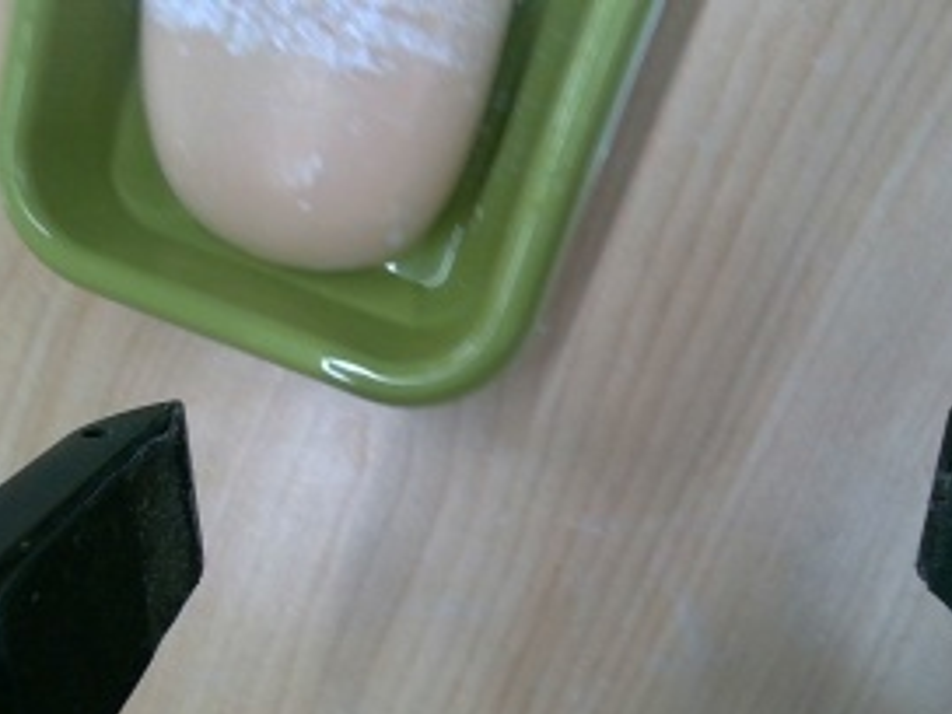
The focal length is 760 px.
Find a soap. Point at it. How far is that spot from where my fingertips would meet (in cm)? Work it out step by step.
Where the fingertips would meet: at (547, 433), depth: about 11.2 cm
Soap: at (316, 120), depth: about 11.3 cm
Forward = object depth - fingertip depth = 11.3 - 11.2 = 0.1 cm
Right of the fingertips: about -3.4 cm
Down from the fingertips: about -4.7 cm
Total distance = sqrt(forward^2 + right^2 + down^2) = sqrt(0.1^2 + (-3.4)^2 + (-4.7)^2) = 5.8 cm
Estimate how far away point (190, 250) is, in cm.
13.7
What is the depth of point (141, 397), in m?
0.167
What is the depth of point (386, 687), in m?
0.177
